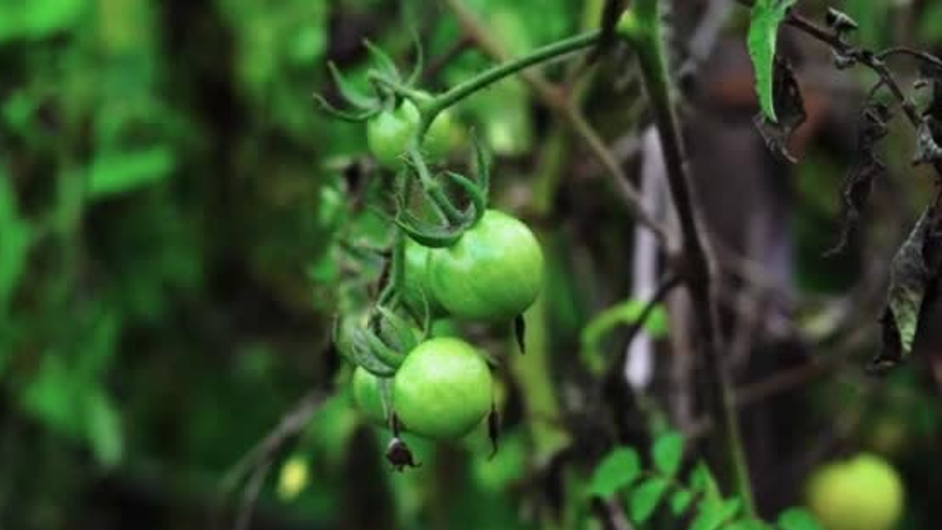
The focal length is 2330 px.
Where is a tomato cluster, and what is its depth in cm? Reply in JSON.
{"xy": [436, 291], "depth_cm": 61.8}
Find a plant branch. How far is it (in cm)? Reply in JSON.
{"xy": [512, 69], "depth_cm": 61.6}
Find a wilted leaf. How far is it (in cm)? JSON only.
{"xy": [862, 170], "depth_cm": 60.8}
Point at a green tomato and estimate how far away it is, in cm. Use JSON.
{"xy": [489, 270], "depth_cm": 60.0}
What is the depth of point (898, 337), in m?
0.61
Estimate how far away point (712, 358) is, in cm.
78.2
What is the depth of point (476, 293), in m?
0.60
